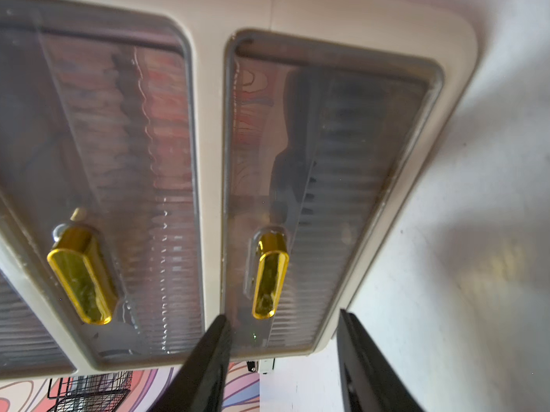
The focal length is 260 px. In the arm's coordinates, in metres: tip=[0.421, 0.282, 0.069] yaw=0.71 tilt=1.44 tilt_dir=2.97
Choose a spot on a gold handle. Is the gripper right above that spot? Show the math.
Gold handle: pixel (272, 254)
Going straight down, the gripper lands at: (430, 326)
Gap right in the image: about -0.007 m
Gap up in the image: about 0.026 m
Image right, in the arm's axes = (cos(yaw), sin(yaw)) = (cos(0.71), sin(0.71)) = (0.758, 0.652)
Image up, in the arm's axes = (-sin(yaw), cos(yaw)) = (-0.652, 0.758)
Move = gap right * image right + gap up * image up = -0.007 * (0.758, 0.652) + 0.026 * (-0.652, 0.758) = (-0.022, 0.015) m
New position = tip + move = (0.421, 0.282) + (-0.022, 0.015) = (0.399, 0.297) m
Length of the move = sqrt((-0.022)^2 + 0.015^2) = 0.027 m
Lined up (within 0.02 m)? 0.027 >= 0.02, so no
